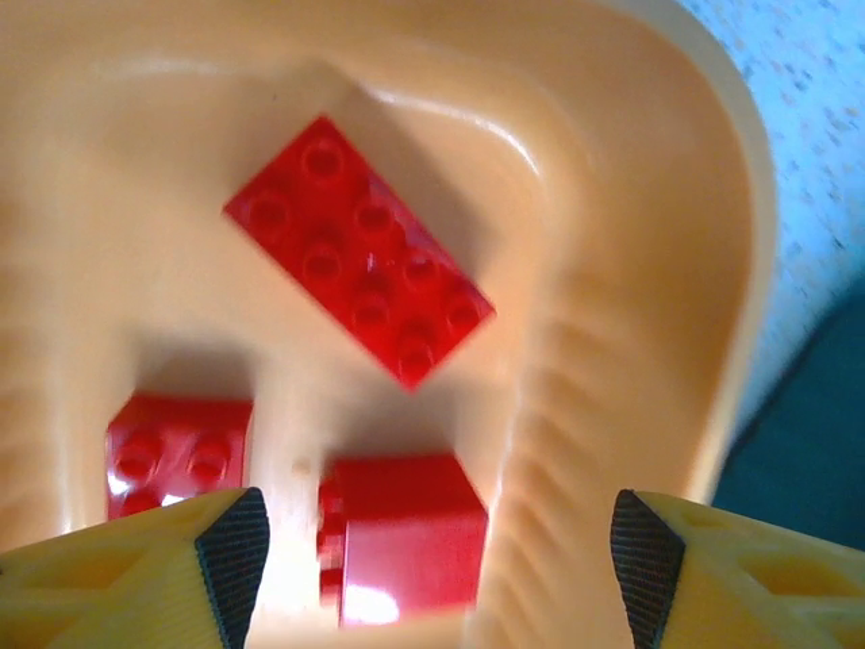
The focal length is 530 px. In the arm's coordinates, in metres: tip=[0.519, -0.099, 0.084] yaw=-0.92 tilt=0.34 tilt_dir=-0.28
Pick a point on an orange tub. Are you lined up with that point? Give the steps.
Orange tub: pixel (635, 271)
Going straight down, the gripper lands at: (379, 381)
Error right in the image ~ 0.058 m
Error up in the image ~ 0.036 m
Image right, in the arm's axes = (cos(yaw), sin(yaw)) = (cos(-0.92), sin(-0.92)) = (0.606, -0.796)
Image up, in the arm's axes = (-sin(yaw), cos(yaw)) = (0.796, 0.606)
Move = error right * image right + error up * image up = 0.058 * (0.606, -0.796) + 0.036 * (0.796, 0.606) = (0.064, -0.024) m
New position = tip + move = (0.519, -0.099) + (0.064, -0.024) = (0.583, -0.123) m
Length of the move = sqrt(0.064**2 + (-0.024)**2) = 0.068 m
Lined up (within 0.02 m)? 0.068 >= 0.02, so no
